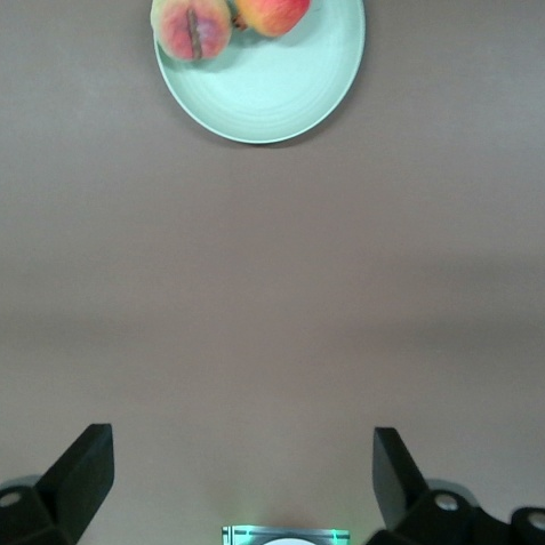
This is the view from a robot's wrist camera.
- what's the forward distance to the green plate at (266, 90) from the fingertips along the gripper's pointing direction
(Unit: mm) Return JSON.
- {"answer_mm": 368}
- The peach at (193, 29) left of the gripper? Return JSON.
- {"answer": true}
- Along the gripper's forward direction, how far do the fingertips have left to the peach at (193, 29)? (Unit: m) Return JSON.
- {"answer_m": 0.311}
